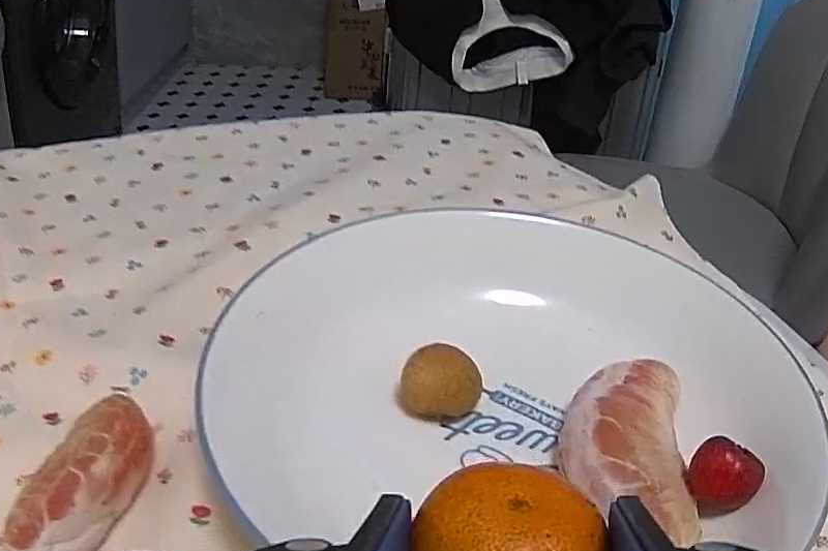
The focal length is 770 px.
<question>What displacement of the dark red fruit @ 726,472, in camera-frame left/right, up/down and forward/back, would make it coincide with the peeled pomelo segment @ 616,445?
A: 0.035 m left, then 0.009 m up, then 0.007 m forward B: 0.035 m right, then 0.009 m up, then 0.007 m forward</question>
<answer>A</answer>
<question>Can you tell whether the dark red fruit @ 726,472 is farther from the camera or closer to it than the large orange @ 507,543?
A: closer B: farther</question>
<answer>B</answer>
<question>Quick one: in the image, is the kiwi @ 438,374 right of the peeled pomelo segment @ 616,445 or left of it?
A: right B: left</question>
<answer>B</answer>
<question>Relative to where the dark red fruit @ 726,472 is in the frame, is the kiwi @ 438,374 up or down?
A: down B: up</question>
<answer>B</answer>
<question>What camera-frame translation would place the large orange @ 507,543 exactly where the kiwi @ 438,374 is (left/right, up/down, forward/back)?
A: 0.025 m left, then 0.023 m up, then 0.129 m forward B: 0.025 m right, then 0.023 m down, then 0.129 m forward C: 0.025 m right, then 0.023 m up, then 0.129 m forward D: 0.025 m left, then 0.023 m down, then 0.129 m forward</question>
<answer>A</answer>
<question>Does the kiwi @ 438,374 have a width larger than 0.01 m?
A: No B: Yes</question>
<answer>B</answer>
